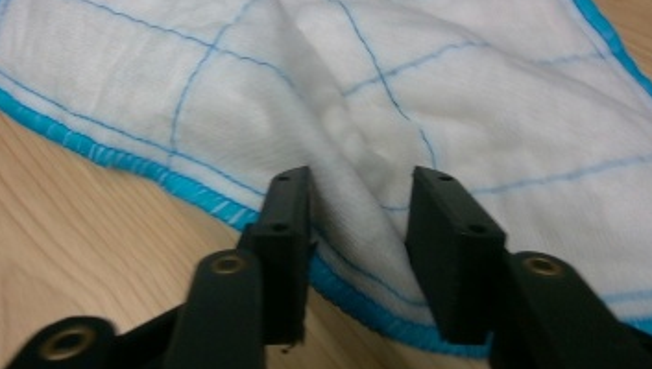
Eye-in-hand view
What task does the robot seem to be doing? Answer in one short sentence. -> The gripper seems to be grasping or handling a cloth on a table.
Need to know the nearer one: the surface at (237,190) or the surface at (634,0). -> The surface at (237,190).
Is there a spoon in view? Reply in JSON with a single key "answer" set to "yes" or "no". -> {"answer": "no"}
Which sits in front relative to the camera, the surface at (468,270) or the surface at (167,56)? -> The surface at (468,270).
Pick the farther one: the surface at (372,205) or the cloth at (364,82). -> The cloth at (364,82).
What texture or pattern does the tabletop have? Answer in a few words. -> light wood grain
